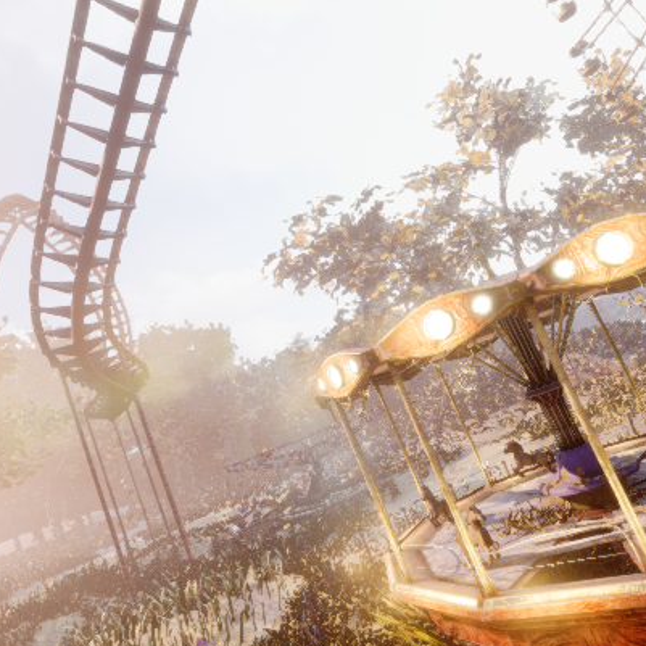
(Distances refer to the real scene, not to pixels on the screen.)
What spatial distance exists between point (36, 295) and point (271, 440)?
58922mm

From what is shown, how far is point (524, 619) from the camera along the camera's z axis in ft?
21.0

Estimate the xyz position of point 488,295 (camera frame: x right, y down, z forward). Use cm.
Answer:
(193, -29, 637)

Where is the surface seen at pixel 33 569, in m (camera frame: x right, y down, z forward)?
(-26.33, 22.40, 42.98)

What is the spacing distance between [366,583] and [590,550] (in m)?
5.12

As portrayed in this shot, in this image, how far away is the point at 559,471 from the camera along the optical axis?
946 centimetres

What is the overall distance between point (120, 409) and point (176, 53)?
17.0 m

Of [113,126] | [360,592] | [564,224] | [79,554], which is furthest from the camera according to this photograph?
[564,224]

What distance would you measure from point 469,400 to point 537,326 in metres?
47.8

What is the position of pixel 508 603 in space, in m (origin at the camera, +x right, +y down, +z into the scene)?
(2.26, 3.48, 6.38)

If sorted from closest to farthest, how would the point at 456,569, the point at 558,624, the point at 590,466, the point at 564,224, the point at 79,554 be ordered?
the point at 558,624, the point at 456,569, the point at 590,466, the point at 79,554, the point at 564,224

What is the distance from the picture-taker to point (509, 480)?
12.9m

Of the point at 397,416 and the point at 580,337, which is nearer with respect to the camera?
the point at 580,337

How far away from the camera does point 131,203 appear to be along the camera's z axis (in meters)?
14.0

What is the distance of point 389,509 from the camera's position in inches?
865

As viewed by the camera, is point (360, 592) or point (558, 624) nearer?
point (558, 624)

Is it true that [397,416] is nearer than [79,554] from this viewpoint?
No

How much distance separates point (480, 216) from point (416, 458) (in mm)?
36639

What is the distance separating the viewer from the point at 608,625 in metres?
6.19

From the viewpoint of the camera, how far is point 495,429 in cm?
3533

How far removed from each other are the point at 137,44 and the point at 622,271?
9.88 m

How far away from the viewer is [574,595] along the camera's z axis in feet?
19.7

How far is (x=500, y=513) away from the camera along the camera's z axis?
10.8 m
